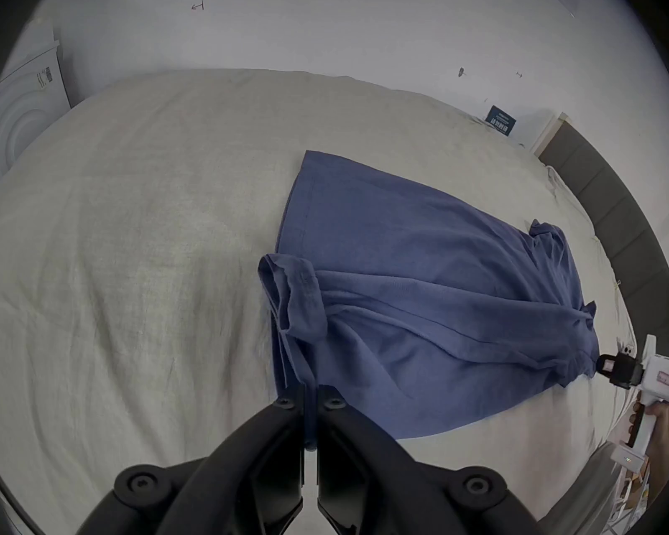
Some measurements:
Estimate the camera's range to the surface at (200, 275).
17.6 cm.
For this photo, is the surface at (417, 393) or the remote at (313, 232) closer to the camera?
No remote in view, so I can't say.
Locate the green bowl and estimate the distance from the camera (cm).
I can't see the green bowl here.
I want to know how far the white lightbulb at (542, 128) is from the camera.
I don't see any white lightbulb in this image.
